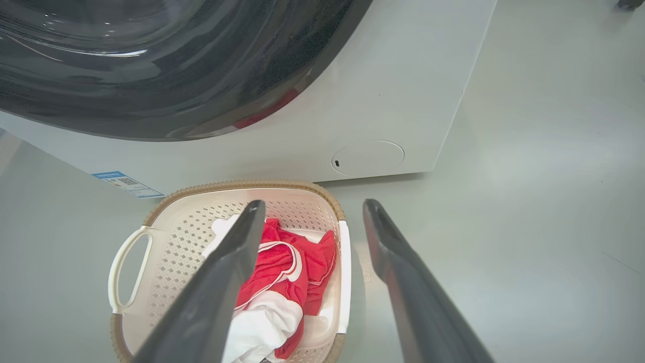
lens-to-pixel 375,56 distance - 22.6 centimeters
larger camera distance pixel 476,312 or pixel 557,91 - Pixel 557,91
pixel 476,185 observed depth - 40.3 centimeters
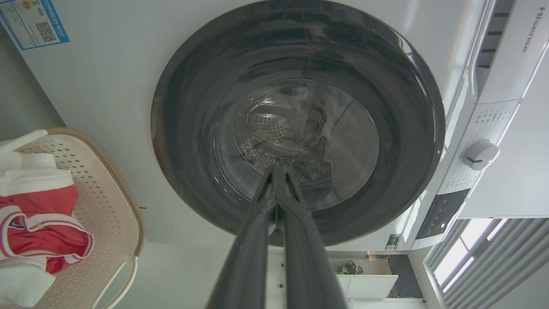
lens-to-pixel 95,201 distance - 40.1 centimeters
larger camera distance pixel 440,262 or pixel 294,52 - Pixel 440,262
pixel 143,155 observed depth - 40.6 centimeters
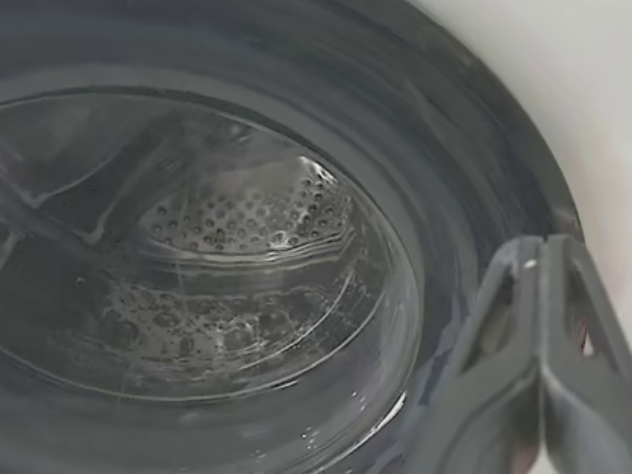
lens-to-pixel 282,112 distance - 39.9 centimeters
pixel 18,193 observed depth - 46.3 centimeters
